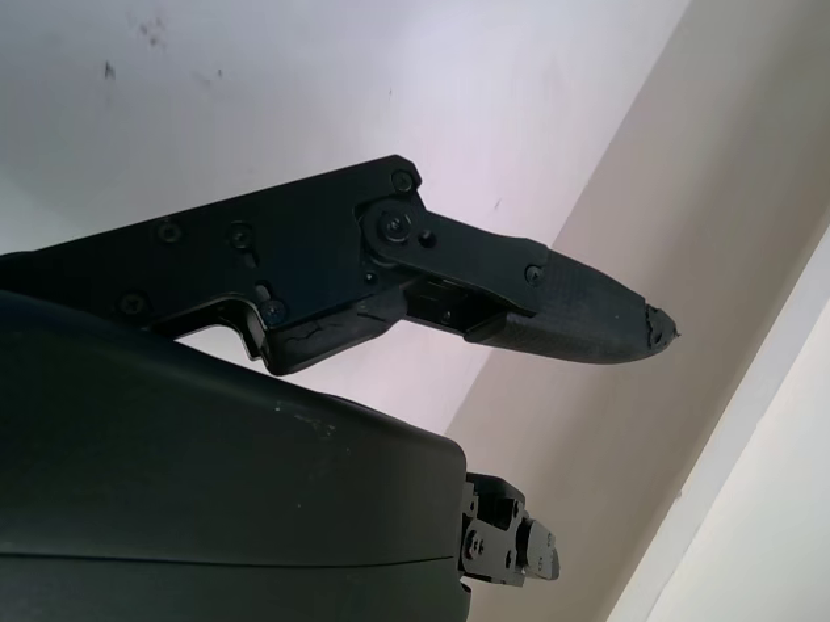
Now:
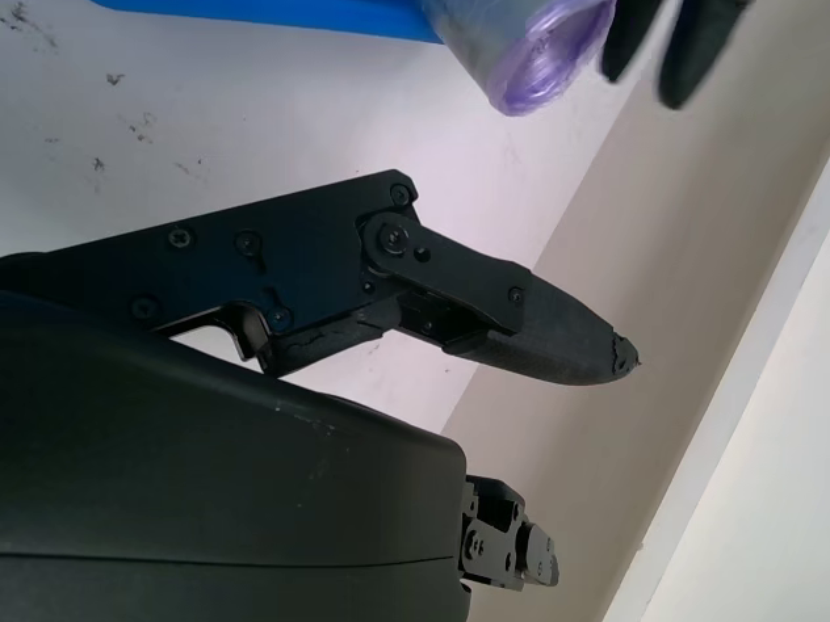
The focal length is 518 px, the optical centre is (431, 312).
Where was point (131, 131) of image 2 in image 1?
[142, 35]
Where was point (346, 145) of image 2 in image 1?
[374, 59]
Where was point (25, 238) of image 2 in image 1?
[36, 155]
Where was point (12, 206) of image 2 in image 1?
[19, 118]
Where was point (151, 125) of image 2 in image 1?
[164, 28]
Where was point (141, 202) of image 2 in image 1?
[157, 118]
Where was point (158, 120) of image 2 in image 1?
[170, 22]
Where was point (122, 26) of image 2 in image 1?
out of view
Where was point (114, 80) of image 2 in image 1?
out of view
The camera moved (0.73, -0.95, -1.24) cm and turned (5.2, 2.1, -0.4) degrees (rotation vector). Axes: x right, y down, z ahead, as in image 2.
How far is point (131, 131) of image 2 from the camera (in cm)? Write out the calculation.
Match in image 1: (142, 35)
Lens distortion: small
Corrected for the turn = (142, 35) rotated by (-5.2, -2.1, 0.4) degrees = (132, 86)
Parallax in y = 86 − 131 = -45 px
Pixels from centre = 86 − 312 = -226 px
Depth = (focal length × move down − pixels from centre × move ahead) ÷ parallax = (518 × (-0.95) − (-226) × (-1.24)) ÷ (-45) = (-492.1 − 280.24) ÷ (-45) = -772.34 ÷ (-45) = 17.2 cm
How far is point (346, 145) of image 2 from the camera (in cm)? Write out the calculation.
Match in image 1: (374, 59)
Lens distortion: small
Corrected for the turn = (374, 59) rotated by (-5.2, -2.1, 0.4) degrees = (359, 113)
Parallax in y = 113 − 145 = -32 px
Pixels from centre = 113 − 312 = -199 px
Depth = (focal length × move down − pixels from centre × move ahead) ÷ parallax = (518 × (-0.95) − (-199) × (-1.24)) ÷ (-32) = (-492.1 − 246.76) ÷ (-32) = -738.86 ÷ (-32) = 23.1 cm
